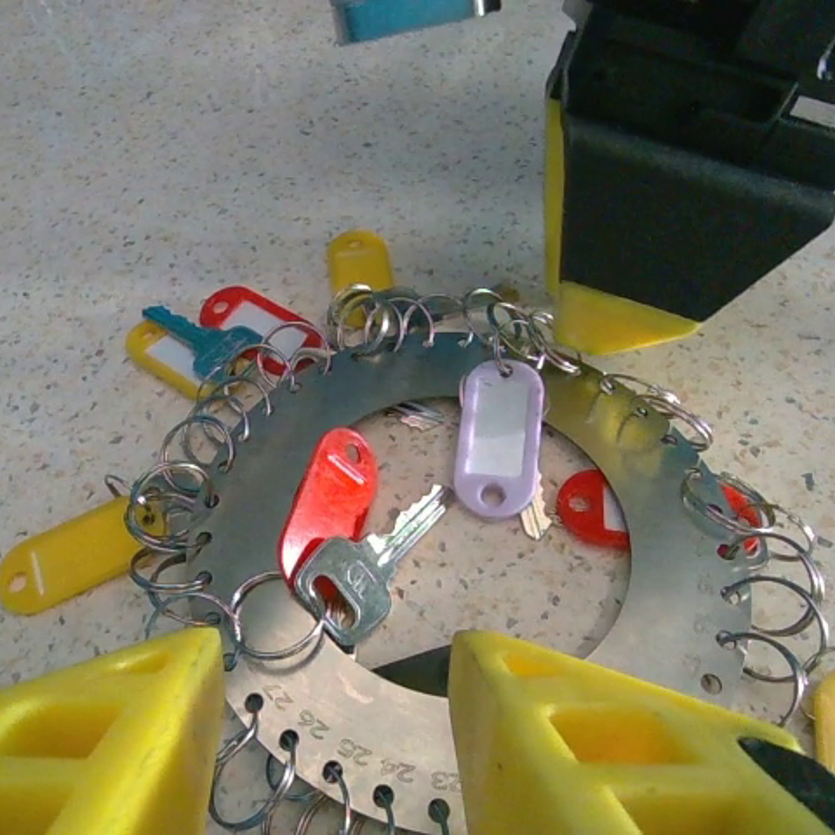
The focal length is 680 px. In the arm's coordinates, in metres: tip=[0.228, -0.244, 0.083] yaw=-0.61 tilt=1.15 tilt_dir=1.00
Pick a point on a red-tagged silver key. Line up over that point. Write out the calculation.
Red-tagged silver key: at (352, 583)
Going straight down, the gripper lands at: (365, 770)
Gap right in the picture ≈ -0.001 m
Gap up in the picture ≈ 0.040 m
Picture right, in the arm's axes = (cos(yaw), sin(yaw)) = (cos(-0.61), sin(-0.61)) = (0.820, -0.573)
Picture up, in the arm's axes = (-sin(yaw), cos(yaw)) = (0.573, 0.820)
Move = gap right × picture right + gap up × picture up = -0.001 × (0.820, -0.573) + 0.040 × (0.573, 0.820) = (0.022, 0.033) m
New position = tip + move = (0.228, -0.244) + (0.022, 0.033) = (0.250, -0.211) m
Length of the move = √(0.022² + 0.033²) = 0.040 m
Already lined up (within 0.02 m)? 0.040 ≥ 0.02, so no
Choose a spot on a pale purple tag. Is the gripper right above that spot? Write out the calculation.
Pale purple tag: at (500, 439)
Going straight down, the gripper lands at: (365, 770)
Gap right in the picture ≈ 0.040 m
Gap up in the picture ≈ 0.081 m
Picture right, in the arm's axes = (cos(yaw), sin(yaw)) = (cos(-0.61), sin(-0.61)) = (0.820, -0.573)
Picture up, in the arm's axes = (-sin(yaw), cos(yaw)) = (0.573, 0.820)
Move = gap right × picture right + gap up × picture up = 0.040 × (0.820, -0.573) + 0.081 × (0.573, 0.820) = (0.079, 0.043) m
New position = tip + move = (0.228, -0.244) + (0.079, 0.043) = (0.307, -0.201) m
Length of the move = √(0.079² + 0.043²) = 0.090 m
Lined up (within 0.02 m)? 0.090 ≥ 0.02, so no
